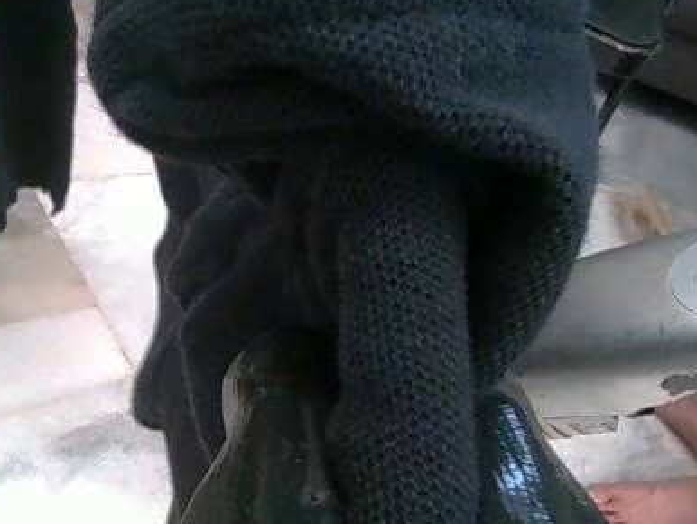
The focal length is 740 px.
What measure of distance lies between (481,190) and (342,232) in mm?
13

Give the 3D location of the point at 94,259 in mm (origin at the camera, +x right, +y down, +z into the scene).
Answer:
(-367, -3, 1047)

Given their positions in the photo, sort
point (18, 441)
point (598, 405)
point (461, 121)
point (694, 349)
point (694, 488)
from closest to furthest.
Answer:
point (461, 121) < point (694, 349) < point (598, 405) < point (18, 441) < point (694, 488)

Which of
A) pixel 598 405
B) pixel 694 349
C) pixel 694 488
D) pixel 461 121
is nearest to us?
pixel 461 121

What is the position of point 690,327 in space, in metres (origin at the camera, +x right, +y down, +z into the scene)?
(0.155, 0.030, 0.341)

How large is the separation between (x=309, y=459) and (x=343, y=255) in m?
0.02

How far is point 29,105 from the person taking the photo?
81.1 cm

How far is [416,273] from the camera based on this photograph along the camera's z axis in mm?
62

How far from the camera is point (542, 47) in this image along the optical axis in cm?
6.5

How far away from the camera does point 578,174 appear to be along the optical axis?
6.4 centimetres

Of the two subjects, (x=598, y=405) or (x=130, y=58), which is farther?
(x=598, y=405)

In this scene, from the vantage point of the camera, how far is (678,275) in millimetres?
356

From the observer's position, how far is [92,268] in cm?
103.8

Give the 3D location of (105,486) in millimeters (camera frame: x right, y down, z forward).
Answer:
(-299, 278, 878)

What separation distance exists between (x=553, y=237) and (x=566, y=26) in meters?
0.02

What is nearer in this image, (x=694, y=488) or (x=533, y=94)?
(x=533, y=94)

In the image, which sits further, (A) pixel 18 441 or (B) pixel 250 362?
(A) pixel 18 441

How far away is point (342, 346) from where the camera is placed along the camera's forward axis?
6.5 centimetres

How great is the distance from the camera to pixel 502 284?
0.222ft

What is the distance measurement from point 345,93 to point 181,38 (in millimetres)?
16

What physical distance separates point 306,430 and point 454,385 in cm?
1.4

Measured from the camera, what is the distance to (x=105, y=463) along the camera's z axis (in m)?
0.90

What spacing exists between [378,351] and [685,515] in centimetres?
113.2
